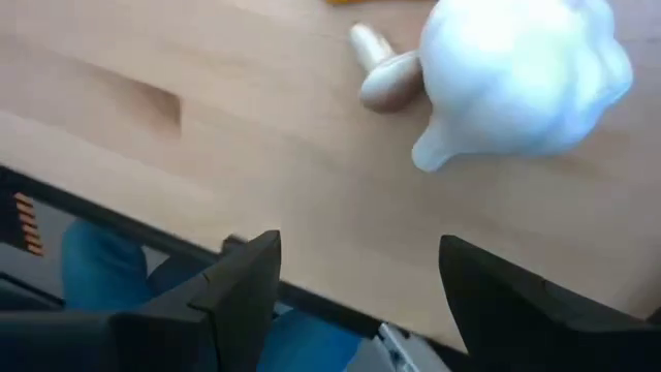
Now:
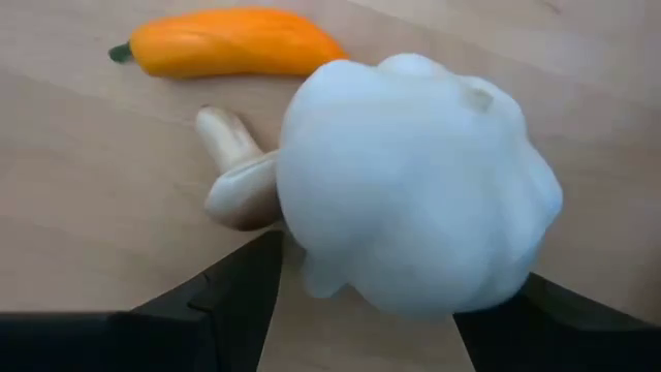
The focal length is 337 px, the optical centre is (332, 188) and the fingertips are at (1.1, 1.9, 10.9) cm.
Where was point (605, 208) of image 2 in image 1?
out of view
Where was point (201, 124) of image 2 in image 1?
[354, 35]
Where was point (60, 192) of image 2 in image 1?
[249, 90]
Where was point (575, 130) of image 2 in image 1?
out of view
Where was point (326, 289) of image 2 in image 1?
[435, 158]
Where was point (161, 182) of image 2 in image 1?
[321, 85]
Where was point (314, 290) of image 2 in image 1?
[424, 162]
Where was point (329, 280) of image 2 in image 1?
[441, 145]
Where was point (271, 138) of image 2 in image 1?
[405, 46]
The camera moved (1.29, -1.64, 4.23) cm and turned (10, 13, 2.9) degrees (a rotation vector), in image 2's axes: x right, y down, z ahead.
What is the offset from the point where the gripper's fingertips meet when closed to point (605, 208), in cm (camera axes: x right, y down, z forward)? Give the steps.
In image 1: out of view, so can't triangulate
Depth by eye ≈ 10.4 cm
Right of the camera ≈ 8.6 cm
Down from the camera ≈ 0.6 cm
Offset = (right, down, depth) - fingertips = (8.6, 0.6, 10.4) - (1.1, 1.9, 10.9) = (7.5, -1.3, -0.5) cm
Would closing now pinch that exact spot? no
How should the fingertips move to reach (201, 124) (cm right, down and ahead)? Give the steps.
In image 1: (354, 35)
Lens distortion: small
Corrected for the turn = (354, 35) rotated by (-10, -13, -2.9) degrees = (272, 101)
Shift in x = 272 - 201 = 71 px
Pixels from centre = 272 - 332 = -60 px
Depth = (focal length · move right - pixels from centre · move ahead) / shift = (337 · 1.29 - (-60) · 4.23) / 71 = (434.73 - (-253.8)) / 71 = 688.53 / 71 = 9.7 cm
Right of the camera = (x - centre x) · depth / focal length = (201 - 332) · 9.7 / 337 = -3.8 cm
Down from the camera = (y - centre y) · depth / focal length = (124 - 188) · 9.7 / 337 = -1.8 cm
Offset = (right, down, depth) - fingertips = (-3.8, -1.8, 9.7) - (1.1, 1.9, 10.9) = (-4.9, -3.7, -1.2) cm
Would closing now pinch that exact spot? no
